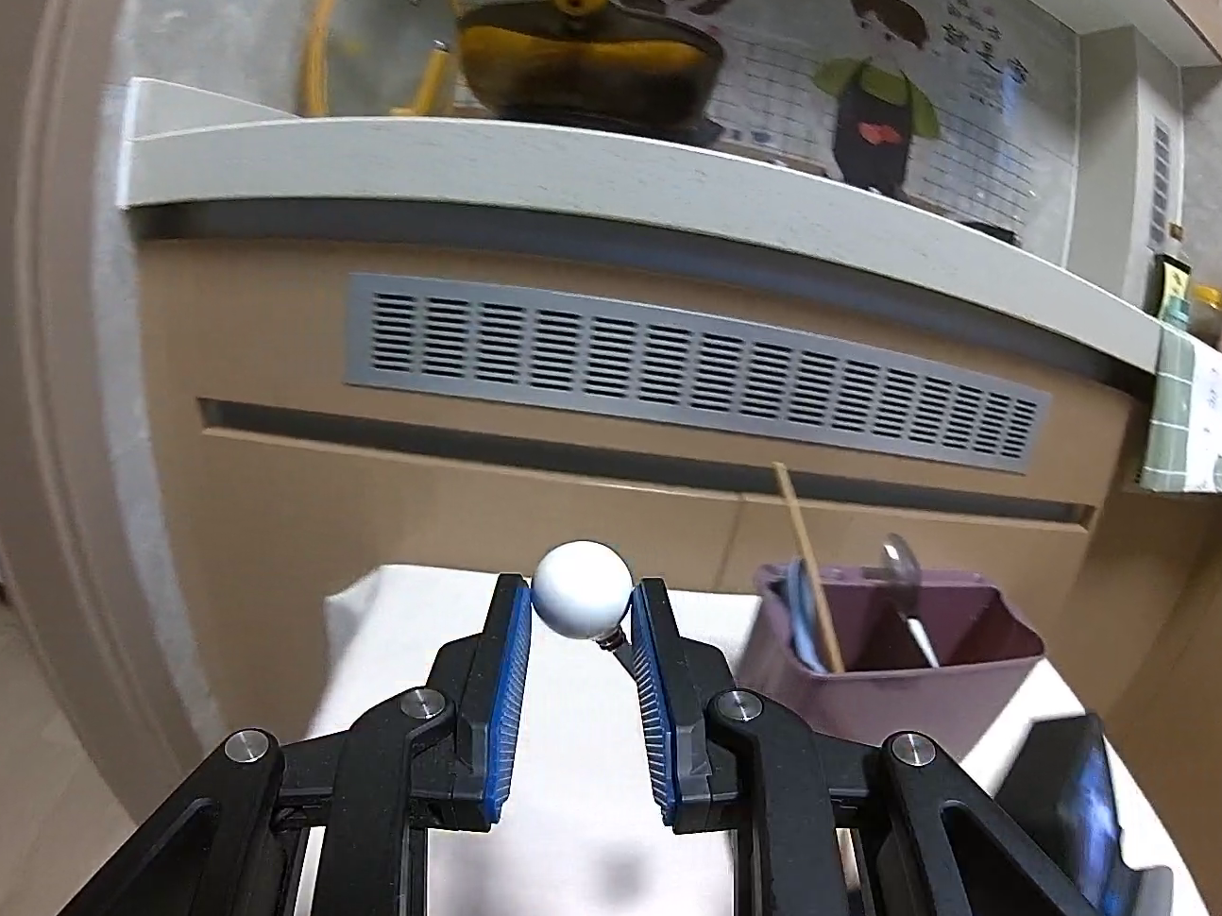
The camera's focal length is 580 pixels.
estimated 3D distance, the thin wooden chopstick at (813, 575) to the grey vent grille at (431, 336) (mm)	282
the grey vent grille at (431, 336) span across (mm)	78
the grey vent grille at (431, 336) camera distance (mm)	382
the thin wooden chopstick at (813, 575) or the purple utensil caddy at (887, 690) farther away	thin wooden chopstick
